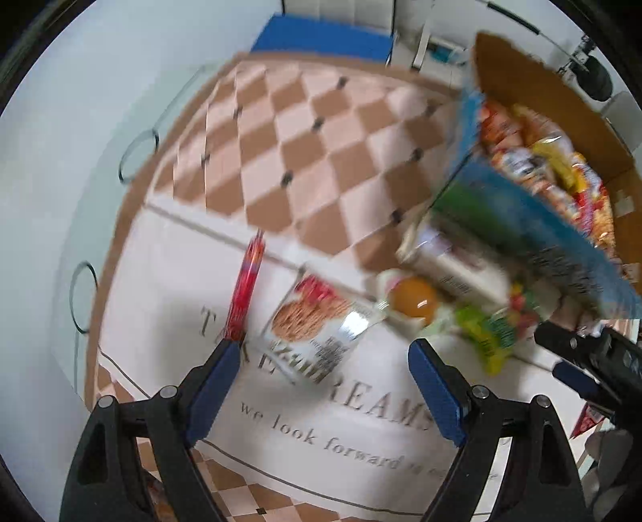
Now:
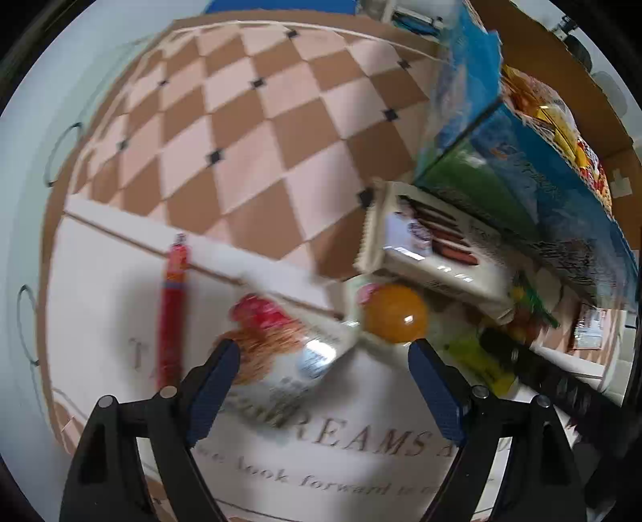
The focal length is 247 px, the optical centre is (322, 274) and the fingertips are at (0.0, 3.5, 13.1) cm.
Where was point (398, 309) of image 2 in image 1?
[416, 296]
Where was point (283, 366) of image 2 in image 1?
[330, 330]
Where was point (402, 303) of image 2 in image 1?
[419, 292]
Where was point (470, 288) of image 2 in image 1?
[474, 286]
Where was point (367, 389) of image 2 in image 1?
[390, 358]
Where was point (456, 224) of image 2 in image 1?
[465, 238]
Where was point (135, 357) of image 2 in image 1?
[203, 324]
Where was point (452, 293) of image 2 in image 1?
[460, 288]
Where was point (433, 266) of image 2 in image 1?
[447, 267]
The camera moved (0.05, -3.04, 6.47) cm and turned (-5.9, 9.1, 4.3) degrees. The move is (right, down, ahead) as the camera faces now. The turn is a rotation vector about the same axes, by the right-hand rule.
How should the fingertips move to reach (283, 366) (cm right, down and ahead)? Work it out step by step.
In image 1: (330, 330)
Lens distortion: small
Corrected for the turn = (330, 330) rotated by (5.9, -9.1, -4.3) degrees = (294, 305)
Parallax in y = 305 − 366 = -61 px
Pixels from centre = 305 − 274 = 31 px
Depth = (focal length × move down − pixels from centre × move ahead) ÷ parallax = (247 × (-3.04) − 31 × 6.47) ÷ (-61) = (-750.88 − 200.57) ÷ (-61) = -951.45 ÷ (-61) = 15.6 cm
Right of the camera ≈ -2.6 cm
Down from the camera ≈ 6.2 cm
From the fingertips = (right, down, depth) − fingertips = (-2.6, 6.2, 15.6) − (0.0, 3.5, 13.1) = (-2.6, 2.7, 2.5) cm
If I closed now, would that point be between the fingertips? no
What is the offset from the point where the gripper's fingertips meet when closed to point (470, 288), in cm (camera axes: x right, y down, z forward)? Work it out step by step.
In image 1: (474, 286)
Lens distortion: too large to triangulate
Estimated depth ≈ 13.3 cm
Right of the camera ≈ 9.2 cm
Down from the camera ≈ 0.9 cm
From the fingertips = (right, down, depth) − fingertips = (9.2, 0.9, 13.3) − (0.0, 3.5, 13.1) = (9.2, -2.6, 0.2) cm
If I closed now, would that point be between the fingertips? no
